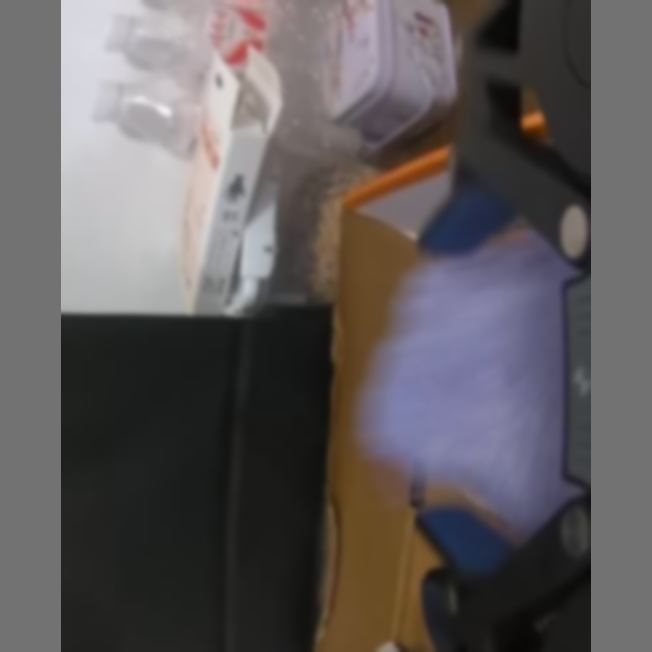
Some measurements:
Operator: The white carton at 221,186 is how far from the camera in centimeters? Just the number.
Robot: 26.3
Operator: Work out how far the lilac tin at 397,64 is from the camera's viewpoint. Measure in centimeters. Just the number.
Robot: 29.2
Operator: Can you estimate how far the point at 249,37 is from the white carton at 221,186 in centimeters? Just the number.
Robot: 16.6
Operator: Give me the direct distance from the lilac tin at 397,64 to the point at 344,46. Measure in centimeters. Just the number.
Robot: 5.6
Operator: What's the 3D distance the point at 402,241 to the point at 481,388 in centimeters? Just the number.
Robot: 22.0
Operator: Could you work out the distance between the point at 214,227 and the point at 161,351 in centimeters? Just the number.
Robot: 7.4
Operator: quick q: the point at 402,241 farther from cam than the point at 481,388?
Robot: Yes
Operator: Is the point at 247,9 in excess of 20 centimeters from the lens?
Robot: Yes
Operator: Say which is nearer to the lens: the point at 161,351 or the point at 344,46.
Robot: point at 161,351
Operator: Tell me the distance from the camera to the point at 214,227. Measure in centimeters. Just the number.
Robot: 27.8
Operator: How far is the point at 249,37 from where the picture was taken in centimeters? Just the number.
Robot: 34.2
